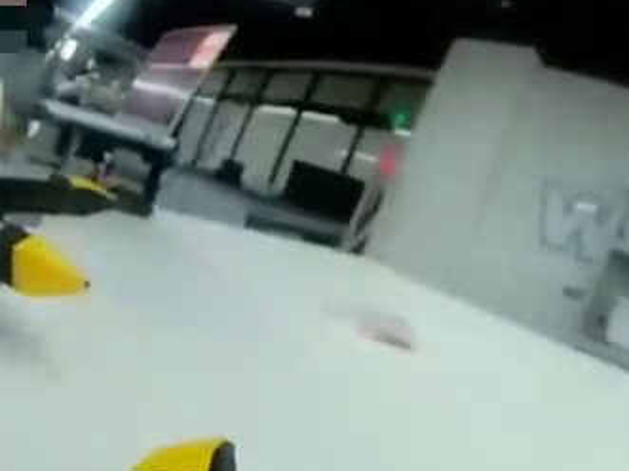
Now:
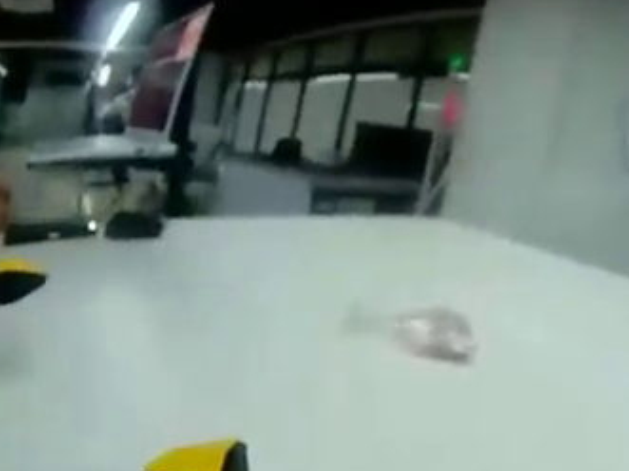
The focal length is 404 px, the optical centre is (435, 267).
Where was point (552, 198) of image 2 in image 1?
[467, 261]
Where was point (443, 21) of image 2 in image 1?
[396, 77]
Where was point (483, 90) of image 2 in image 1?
[422, 149]
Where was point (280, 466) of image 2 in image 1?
[296, 378]
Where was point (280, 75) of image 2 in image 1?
[230, 95]
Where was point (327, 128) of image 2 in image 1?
[266, 158]
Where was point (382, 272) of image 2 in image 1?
[333, 287]
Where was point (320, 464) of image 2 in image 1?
[323, 382]
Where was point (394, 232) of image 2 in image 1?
[333, 262]
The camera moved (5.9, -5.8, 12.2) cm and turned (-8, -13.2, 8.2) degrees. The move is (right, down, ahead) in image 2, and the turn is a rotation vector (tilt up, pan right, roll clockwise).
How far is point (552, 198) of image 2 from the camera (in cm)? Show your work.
In image 1: (467, 261)
Lens distortion: small
Corrected for the turn = (467, 261) rotated by (8, 13.2, -8.2) degrees = (560, 191)
Parallax in x = 560 − 552 = 8 px, too small to triangulate
Depth by eye ≈ 265.9 cm
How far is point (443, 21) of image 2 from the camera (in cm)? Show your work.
In image 1: (396, 77)
Lens distortion: too large to triangulate
Depth by eye ≈ 337.1 cm
